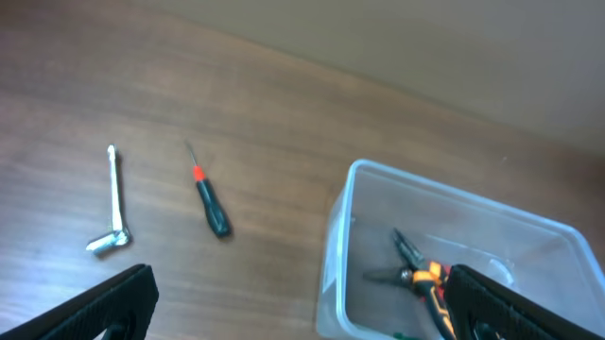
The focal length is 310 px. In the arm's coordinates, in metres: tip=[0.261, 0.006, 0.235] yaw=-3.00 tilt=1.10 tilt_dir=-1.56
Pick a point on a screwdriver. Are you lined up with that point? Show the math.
Screwdriver: pixel (217, 218)
Going straight down, the gripper lands: below the image
Gap right in the image ≈ -0.036 m
Gap up in the image ≈ 0.132 m
Image right, in the arm's axes = (cos(yaw), sin(yaw)) = (cos(-3.00), sin(-3.00)) = (-0.990, -0.141)
Image up, in the arm's axes = (-sin(yaw), cos(yaw)) = (0.141, -0.990)
Move = gap right * image right + gap up * image up = -0.036 * (-0.990, -0.141) + 0.132 * (0.141, -0.990) = (0.054, -0.126) m
New position = tip + move = (0.261, 0.006) + (0.054, -0.126) = (0.315, -0.120) m
Distance to move = sqrt(0.054^2 + (-0.126)^2) = 0.137 m
Lined up (within 0.02 m)? 0.137 >= 0.02, so no
